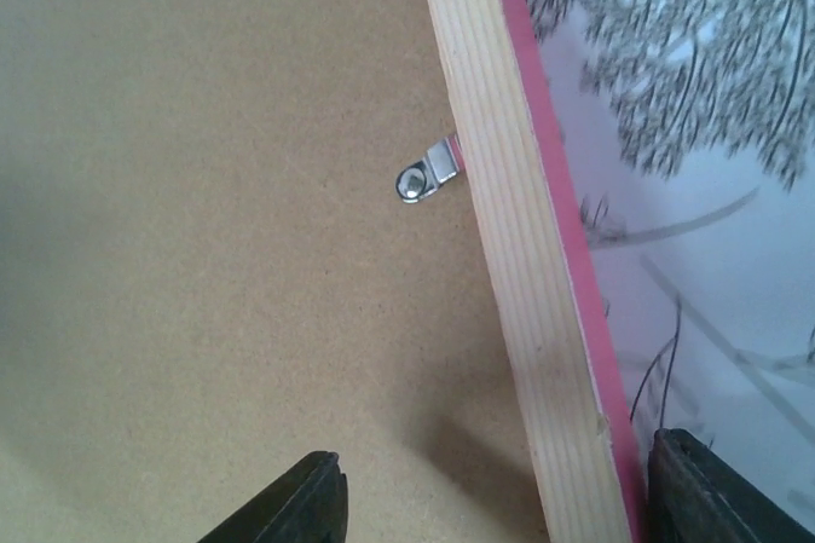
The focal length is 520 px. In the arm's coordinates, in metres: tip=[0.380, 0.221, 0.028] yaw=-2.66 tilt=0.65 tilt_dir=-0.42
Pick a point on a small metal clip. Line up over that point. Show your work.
Small metal clip: pixel (428, 174)
Where the gripper would land: (511, 457)
Error right in the picture: about -0.017 m
Error up in the picture: about 0.062 m
Picture right, in the arm's axes = (cos(yaw), sin(yaw)) = (cos(-2.66), sin(-2.66)) = (-0.886, -0.463)
Picture up, in the arm's axes = (-sin(yaw), cos(yaw)) = (0.463, -0.886)
Move = error right * picture right + error up * picture up = -0.017 * (-0.886, -0.463) + 0.062 * (0.463, -0.886) = (0.044, -0.047) m
Goal = tip + move = (0.380, 0.221) + (0.044, -0.047) = (0.424, 0.174) m
Distance to move = sqrt(0.044^2 + (-0.047)^2) = 0.064 m
Lined up to begin with (within 0.02 m)? 0.064 >= 0.02, so no
